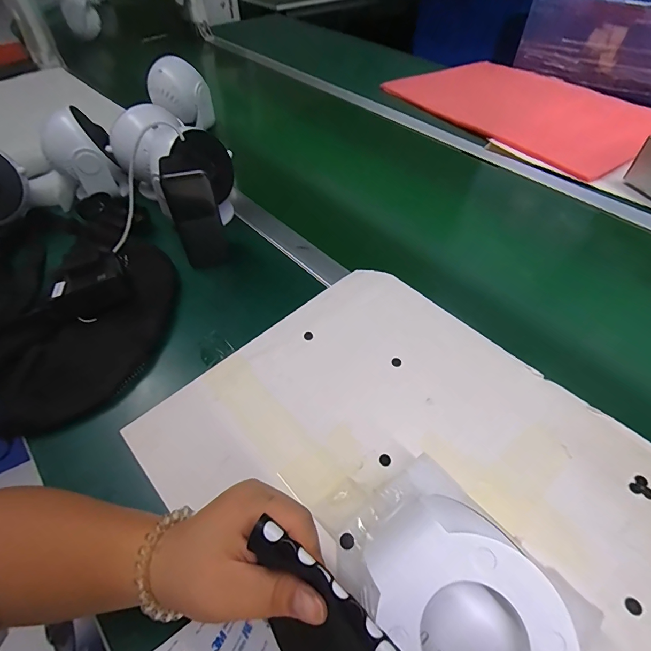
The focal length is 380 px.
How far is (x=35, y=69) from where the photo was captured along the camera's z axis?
96.6 centimetres

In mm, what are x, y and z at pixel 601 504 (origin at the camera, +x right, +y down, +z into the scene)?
(231, 150, 317)

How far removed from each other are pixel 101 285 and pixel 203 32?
3.656 ft

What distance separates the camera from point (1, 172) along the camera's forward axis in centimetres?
49.1

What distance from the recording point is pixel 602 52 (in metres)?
0.87

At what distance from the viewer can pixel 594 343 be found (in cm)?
107.3

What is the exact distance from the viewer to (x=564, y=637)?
166mm

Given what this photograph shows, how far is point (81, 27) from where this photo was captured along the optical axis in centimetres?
105.1

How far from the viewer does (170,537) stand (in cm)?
22.1

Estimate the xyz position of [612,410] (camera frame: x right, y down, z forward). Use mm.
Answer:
(790, 233, 1040)

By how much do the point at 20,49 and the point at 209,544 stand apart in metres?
1.65

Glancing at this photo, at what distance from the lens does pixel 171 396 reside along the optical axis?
1.260 ft

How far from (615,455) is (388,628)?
11.29 inches

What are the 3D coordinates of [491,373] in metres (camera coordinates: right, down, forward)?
(0.176, 0.051, 0.401)

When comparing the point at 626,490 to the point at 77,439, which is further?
the point at 77,439

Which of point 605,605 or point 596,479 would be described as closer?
point 605,605

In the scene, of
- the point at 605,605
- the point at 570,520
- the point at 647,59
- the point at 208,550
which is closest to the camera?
the point at 208,550

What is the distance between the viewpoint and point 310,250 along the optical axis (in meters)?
0.54

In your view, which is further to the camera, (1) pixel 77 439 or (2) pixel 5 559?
(1) pixel 77 439

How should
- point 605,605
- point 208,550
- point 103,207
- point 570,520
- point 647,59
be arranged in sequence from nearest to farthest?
1. point 208,550
2. point 605,605
3. point 570,520
4. point 103,207
5. point 647,59

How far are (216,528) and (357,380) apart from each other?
0.22 m

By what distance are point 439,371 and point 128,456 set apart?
31.9cm

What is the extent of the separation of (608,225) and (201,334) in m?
1.11
